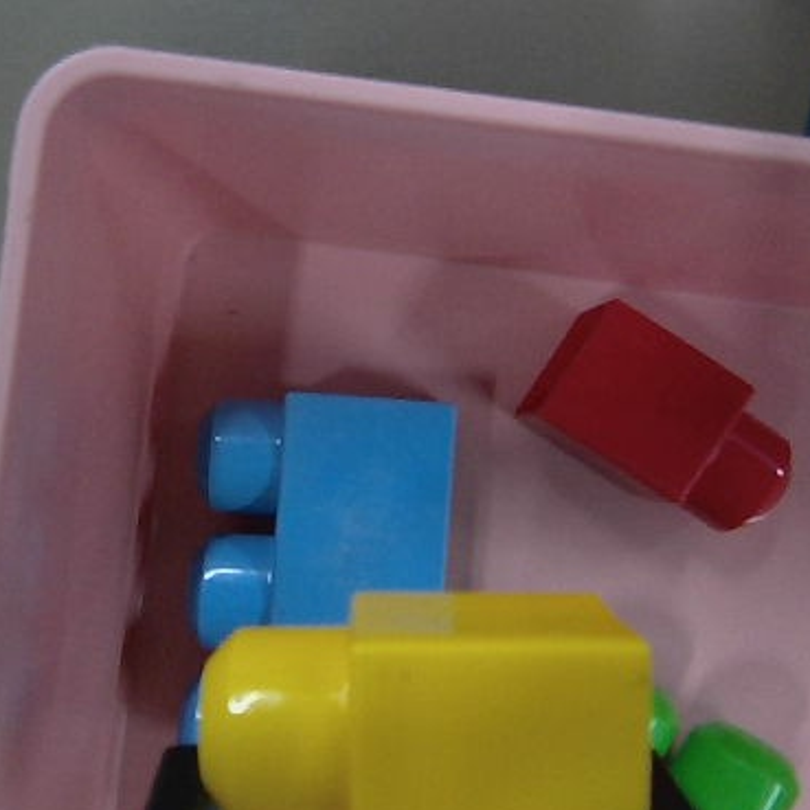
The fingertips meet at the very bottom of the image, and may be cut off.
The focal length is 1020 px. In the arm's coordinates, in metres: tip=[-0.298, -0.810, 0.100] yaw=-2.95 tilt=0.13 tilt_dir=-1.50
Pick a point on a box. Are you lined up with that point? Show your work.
Box: at (233, 231)
Spot straight below the gripper: (422, 788)
Gap right in the image ~ -0.038 m
Gap up in the image ~ 0.108 m
Image right, in the arm's axes = (cos(yaw), sin(yaw)) = (cos(-2.95), sin(-2.95)) = (-0.982, -0.190)
Image up, in the arm's axes = (-sin(yaw), cos(yaw)) = (0.190, -0.982)
Move = gap right * image right + gap up * image up = -0.038 * (-0.982, -0.190) + 0.108 * (0.190, -0.982) = (0.058, -0.099) m
Target = tip + move = (-0.298, -0.810) + (0.058, -0.099) = (-0.240, -0.909) m
Distance to move = sqrt(0.058**2 + (-0.099)**2) = 0.115 m
Lined up (within 0.02 m)? 0.115 >= 0.02, so no
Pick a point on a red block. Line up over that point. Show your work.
Red block: at (628, 396)
Spot straight below the gripper: (422, 788)
Gap right in the image ~ 0.052 m
Gap up in the image ~ 0.064 m
Image right, in the arm's axes = (cos(yaw), sin(yaw)) = (cos(-2.95), sin(-2.95)) = (-0.982, -0.190)
Image up, in the arm's axes = (-sin(yaw), cos(yaw)) = (0.190, -0.982)
Move = gap right * image right + gap up * image up = 0.052 * (-0.982, -0.190) + 0.064 * (0.190, -0.982) = (-0.039, -0.073) m
Target = tip + move = (-0.298, -0.810) + (-0.039, -0.073) = (-0.337, -0.883) m
Distance to move = sqrt((-0.039)**2 + (-0.073)**2) = 0.083 m
Lined up before the move (within 0.02 m)? 0.083 >= 0.02, so no
